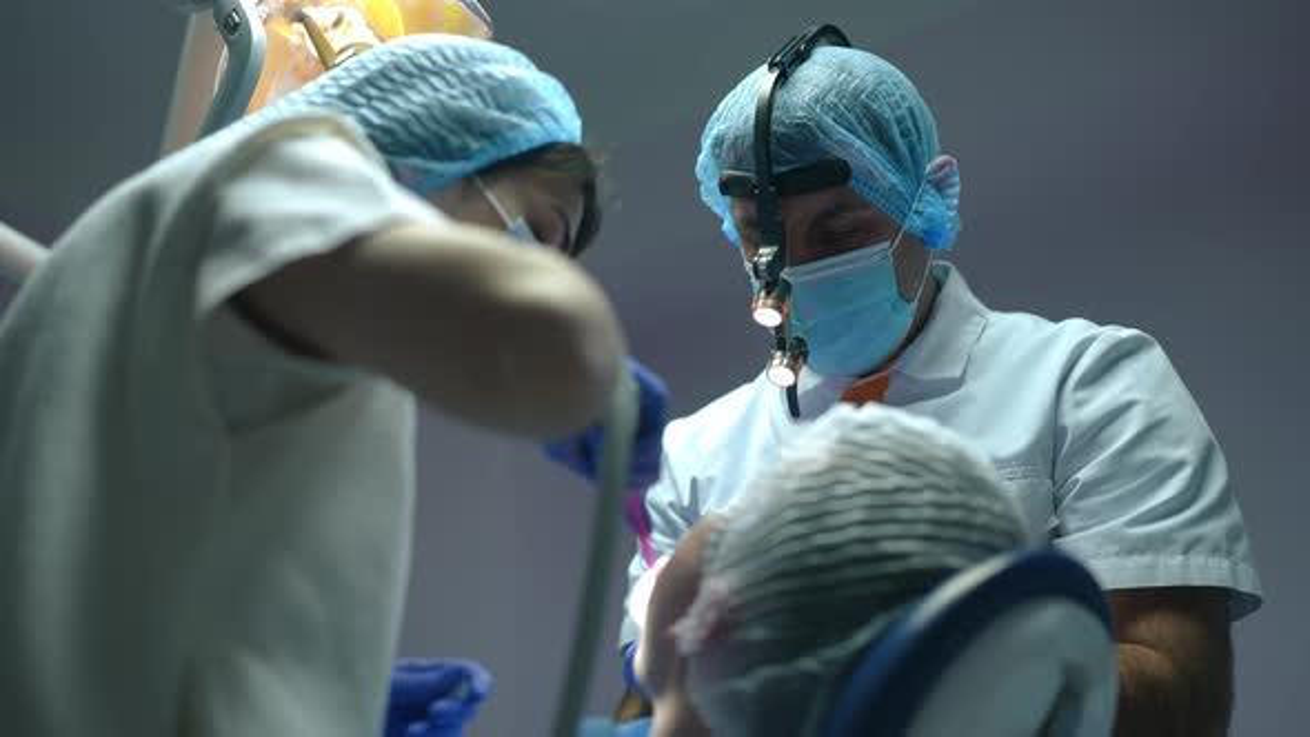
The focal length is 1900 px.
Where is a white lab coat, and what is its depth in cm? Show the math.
Location: (1033, 429)
Opposite edges: (669, 425), (1224, 465)
Apparent size = √((1224 - 669)² + (465 - 425)²) = 556 px
Real size ≈ 50.9 cm
Depth = focal length · real size / apparent size = 1900 · 50.9 / 556 = 173.9 cm
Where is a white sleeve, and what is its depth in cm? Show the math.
Location: (1144, 478)
Opposite edges: (1089, 347), (1235, 618)
Apparent size = √((1235 - 1089)² + (618 - 347)²) = 308 px
Real size ≈ 27.0 cm
Depth = focal length · real size / apparent size = 1900 · 27.0 / 308 = 166.6 cm
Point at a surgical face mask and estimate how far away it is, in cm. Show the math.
Location: (851, 309)
Opposite edges: (813, 367), (898, 234)
Apparent size = √((898 - 813)² + (367 - 234)²) = 158 px
Real size ≈ 15.3 cm
Depth = focal length · real size / apparent size = 1900 · 15.3 / 158 = 184.0 cm
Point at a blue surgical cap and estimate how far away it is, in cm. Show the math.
Location: (442, 105)
Opposite edges: (247, 118), (576, 114)
Apparent size = √((576 - 247)² + (118 - 114)²) = 329 px
Real size ≈ 22.5 cm
Depth = focal length · real size / apparent size = 1900 · 22.5 / 329 = 129.9 cm
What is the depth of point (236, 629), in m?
1.140
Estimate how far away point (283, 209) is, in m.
1.084
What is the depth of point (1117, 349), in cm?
177.8
